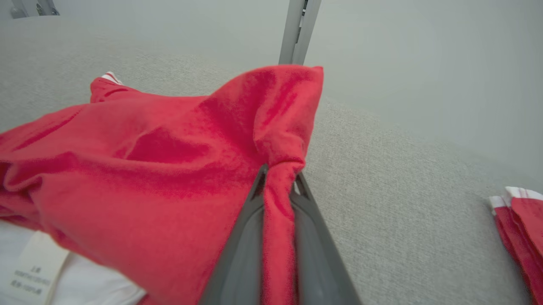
Range to point (361, 92)? I need it in mm. Answer in a sentence.
Answer: The picture puts point (361, 92) at a depth of 594 mm.
How far apart are point (257, 207) and point (72, 125) in real space, point to point? I need it in mm. Answer in a sentence.
Answer: The distance of point (257, 207) from point (72, 125) is about 161 mm.
Report the depth value at point (477, 292). I need it in mm. Answer in a sentence.
Answer: The distance between the lens and point (477, 292) is 150 mm.
depth from camera for point (75, 73)
I need it in mm. Answer in a sentence.
Answer: The distance from the camera to point (75, 73) is 248 mm.
Which has the larger depth value, point (257, 207) or point (383, 79)? Answer in a sentence.
Answer: Measured from the camera, the farther of point (257, 207) and point (383, 79) is point (383, 79).
Please compute the straight-line distance between point (356, 172) and point (75, 73). I need it in mm. Answer in a sentence.
Answer: The Euclidean distance from point (356, 172) to point (75, 73) measures 351 mm.
What's the camera depth reading for point (72, 125)? I need it in mm. Answer in a sentence.
Answer: In this image, the depth of point (72, 125) is roughly 148 mm.
What is the distance between the camera and point (356, 172)? I need it in mm. Answer in a sentence.
Answer: Along the camera's viewing axis, point (356, 172) is 214 mm out.
